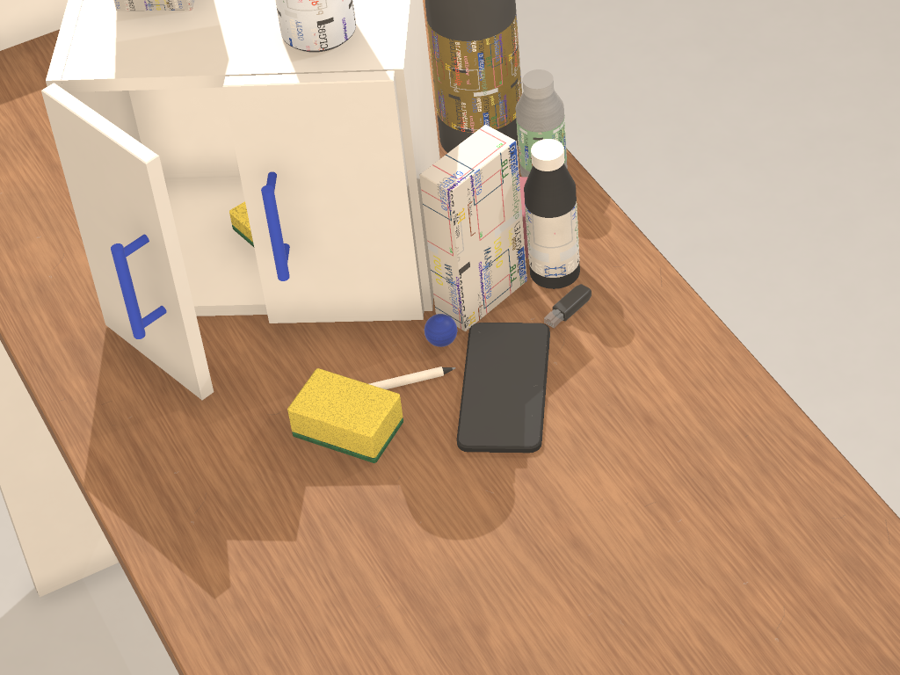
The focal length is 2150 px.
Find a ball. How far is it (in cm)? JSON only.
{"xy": [440, 330], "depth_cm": 198.4}
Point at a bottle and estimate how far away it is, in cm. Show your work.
Position in the image: (551, 218)
Endpoints: (526, 215), (577, 212)
Span in the image = sqrt((577 - 526)^2 + (215 - 212)^2) = 51 px
Actual span ≈ 4.7 cm
Distance from the camera = focal length * actual span / span in the image = 2150 * 4.7 / 51 = 198.1 cm
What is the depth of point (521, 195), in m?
2.061
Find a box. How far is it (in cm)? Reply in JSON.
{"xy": [475, 226], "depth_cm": 194.6}
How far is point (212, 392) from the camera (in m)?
1.983
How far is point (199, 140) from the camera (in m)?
2.148
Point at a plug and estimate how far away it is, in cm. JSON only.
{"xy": [568, 305], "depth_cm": 201.4}
